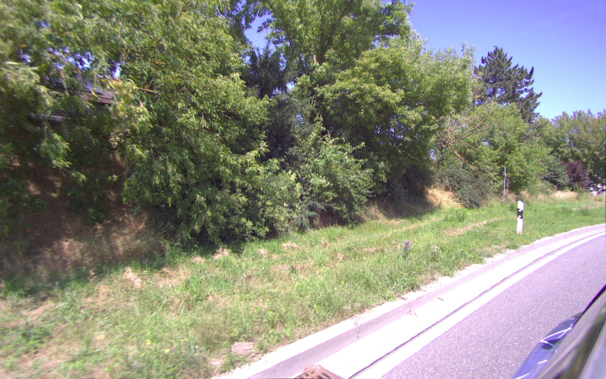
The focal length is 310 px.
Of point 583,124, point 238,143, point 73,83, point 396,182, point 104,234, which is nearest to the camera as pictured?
point 73,83

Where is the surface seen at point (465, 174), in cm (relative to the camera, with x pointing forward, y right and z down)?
(1902, 1008, -66)

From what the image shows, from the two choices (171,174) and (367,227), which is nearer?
(171,174)

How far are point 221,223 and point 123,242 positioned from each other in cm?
188

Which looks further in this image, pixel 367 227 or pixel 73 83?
pixel 367 227

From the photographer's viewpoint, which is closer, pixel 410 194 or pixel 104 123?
pixel 104 123

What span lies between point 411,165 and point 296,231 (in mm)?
9180

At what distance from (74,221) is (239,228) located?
3.33 m

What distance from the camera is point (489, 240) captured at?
715 centimetres

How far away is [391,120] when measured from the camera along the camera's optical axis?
11.5 m

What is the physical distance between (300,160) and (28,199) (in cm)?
662

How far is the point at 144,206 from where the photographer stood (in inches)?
260

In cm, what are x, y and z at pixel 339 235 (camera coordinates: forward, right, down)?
(891, 116, 137)

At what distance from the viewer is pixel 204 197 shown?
6035 millimetres

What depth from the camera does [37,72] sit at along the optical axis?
340cm

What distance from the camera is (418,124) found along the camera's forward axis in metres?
11.6

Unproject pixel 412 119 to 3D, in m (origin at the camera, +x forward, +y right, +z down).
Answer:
(10.89, 3.93, -2.21)

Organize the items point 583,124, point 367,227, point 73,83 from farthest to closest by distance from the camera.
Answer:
point 583,124 → point 367,227 → point 73,83

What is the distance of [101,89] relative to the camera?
3.93 metres

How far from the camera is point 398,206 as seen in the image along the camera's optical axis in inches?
538

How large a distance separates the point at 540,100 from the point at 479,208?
2085 centimetres

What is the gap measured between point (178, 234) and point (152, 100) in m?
2.63

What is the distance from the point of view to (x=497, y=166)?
22.5m
